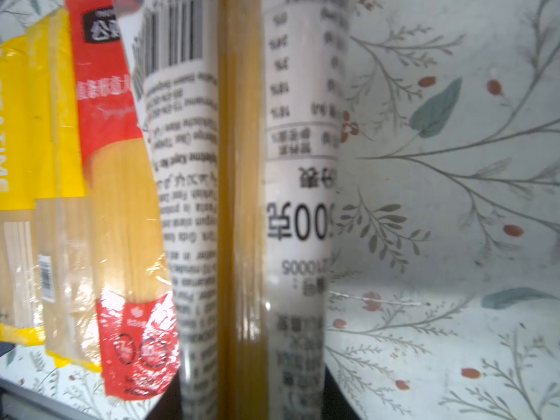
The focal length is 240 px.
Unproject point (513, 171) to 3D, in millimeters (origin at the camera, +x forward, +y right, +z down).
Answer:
(137, 122, -19)

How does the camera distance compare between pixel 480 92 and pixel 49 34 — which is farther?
pixel 49 34

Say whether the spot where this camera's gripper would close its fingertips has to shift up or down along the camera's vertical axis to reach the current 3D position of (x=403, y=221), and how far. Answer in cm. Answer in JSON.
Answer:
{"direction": "up", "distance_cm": 4.3}

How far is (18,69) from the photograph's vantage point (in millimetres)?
180

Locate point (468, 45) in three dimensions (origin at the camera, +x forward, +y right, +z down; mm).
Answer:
(137, 101, -83)

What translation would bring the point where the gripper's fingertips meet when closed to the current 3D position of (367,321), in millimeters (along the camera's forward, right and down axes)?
(62, 64, 17)

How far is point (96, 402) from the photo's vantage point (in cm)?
21.8

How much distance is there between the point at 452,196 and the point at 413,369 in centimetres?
9.9

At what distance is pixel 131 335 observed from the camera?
0.165m

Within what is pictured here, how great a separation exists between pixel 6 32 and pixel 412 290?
0.436 meters

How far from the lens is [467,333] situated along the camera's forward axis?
0.146 meters

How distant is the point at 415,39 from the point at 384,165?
2.65 inches

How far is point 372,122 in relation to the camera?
0.490ft

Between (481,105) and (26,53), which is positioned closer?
(481,105)

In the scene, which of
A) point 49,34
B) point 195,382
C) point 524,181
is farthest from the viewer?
point 49,34

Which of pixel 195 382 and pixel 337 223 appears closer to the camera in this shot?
pixel 195 382

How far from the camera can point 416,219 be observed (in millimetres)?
148

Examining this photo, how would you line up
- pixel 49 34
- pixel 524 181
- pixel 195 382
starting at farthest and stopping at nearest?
pixel 49 34, pixel 524 181, pixel 195 382

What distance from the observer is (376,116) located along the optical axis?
5.86 inches

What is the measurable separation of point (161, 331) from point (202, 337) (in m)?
0.130

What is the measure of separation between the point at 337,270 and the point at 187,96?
134 mm

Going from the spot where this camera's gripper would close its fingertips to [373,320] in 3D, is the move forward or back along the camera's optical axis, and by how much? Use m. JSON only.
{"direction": "forward", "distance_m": 0.061}

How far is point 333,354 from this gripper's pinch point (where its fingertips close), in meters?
0.091

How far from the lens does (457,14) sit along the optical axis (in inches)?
5.39

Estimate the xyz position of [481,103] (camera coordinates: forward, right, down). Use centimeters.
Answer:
(13.8, 10.7, -5.4)

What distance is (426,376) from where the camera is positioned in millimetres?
152

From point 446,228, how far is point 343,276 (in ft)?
0.208
